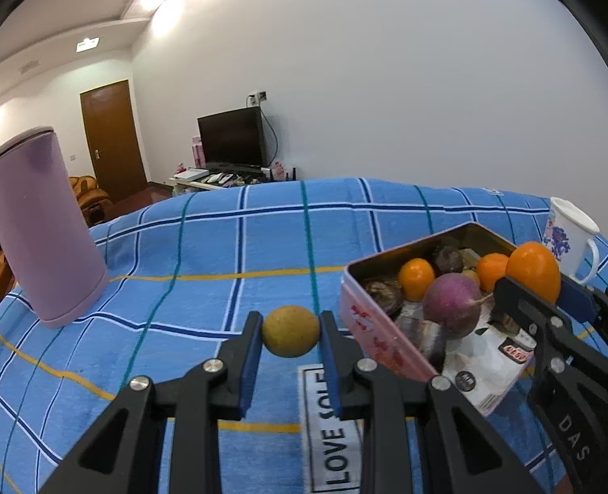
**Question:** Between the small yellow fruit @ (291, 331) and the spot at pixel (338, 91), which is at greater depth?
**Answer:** The spot at pixel (338, 91) is farther.

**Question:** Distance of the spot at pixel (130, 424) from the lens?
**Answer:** That's 4.1 centimetres.

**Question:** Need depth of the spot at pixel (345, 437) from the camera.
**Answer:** That's 11.6 centimetres.

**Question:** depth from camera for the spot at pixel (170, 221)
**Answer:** The spot at pixel (170, 221) sits about 29.1 centimetres away.

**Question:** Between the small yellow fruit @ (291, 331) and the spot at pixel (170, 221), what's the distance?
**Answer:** About 26.4 centimetres, straight-line.

